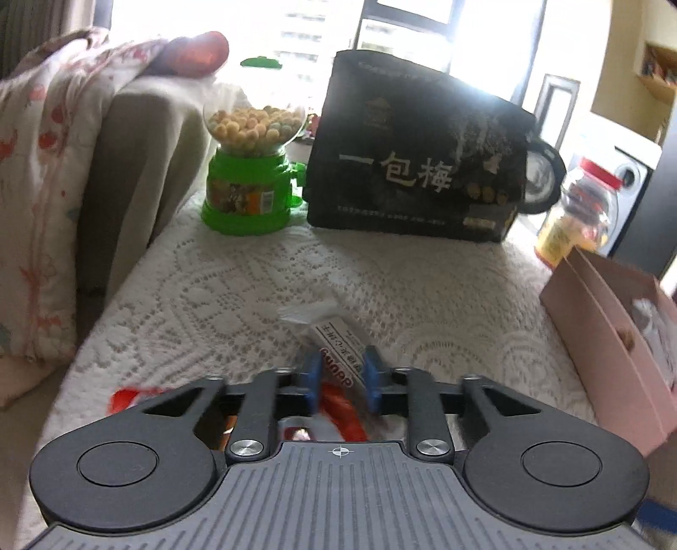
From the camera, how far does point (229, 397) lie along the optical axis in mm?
85

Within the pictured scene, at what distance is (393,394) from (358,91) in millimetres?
235

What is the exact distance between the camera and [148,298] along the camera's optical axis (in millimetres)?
183

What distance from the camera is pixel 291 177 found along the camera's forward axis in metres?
0.275

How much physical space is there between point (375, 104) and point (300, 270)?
0.154 meters

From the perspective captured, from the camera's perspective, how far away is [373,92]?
0.234 m

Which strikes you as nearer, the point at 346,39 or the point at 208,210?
the point at 208,210

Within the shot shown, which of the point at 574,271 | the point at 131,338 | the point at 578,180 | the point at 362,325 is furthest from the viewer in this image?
the point at 578,180

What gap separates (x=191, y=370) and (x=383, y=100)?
0.249m

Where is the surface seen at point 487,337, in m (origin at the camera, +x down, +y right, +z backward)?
(0.044, 0.114, -0.222)

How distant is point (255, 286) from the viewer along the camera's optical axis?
21.6cm

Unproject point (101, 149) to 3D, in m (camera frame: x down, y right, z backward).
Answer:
(-0.118, -0.214, -0.209)

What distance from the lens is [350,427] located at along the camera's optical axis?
0.437ft

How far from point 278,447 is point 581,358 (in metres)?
0.263

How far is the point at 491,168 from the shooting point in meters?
0.291

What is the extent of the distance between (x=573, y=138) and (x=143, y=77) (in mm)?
2201

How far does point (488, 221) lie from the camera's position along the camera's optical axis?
1.047 ft

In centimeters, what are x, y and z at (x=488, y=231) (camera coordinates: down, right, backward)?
(-5.5, 16.8, -32.6)

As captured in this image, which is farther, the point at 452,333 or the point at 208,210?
the point at 208,210

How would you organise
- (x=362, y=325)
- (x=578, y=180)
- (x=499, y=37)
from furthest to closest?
(x=499, y=37) > (x=578, y=180) > (x=362, y=325)

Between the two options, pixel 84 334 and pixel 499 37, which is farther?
pixel 499 37

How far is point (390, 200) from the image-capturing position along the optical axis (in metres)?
0.285

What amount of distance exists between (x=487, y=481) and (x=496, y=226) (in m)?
0.330
